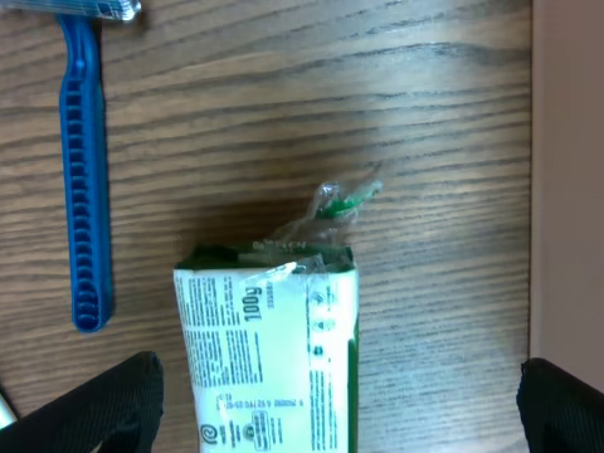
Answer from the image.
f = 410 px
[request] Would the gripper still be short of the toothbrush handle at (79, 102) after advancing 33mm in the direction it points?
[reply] yep
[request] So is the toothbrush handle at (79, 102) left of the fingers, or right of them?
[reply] It's left for the toothbrush handle at (79, 102).
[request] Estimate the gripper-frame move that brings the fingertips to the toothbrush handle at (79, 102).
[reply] It's 84mm left, 51mm up and 62mm forward.
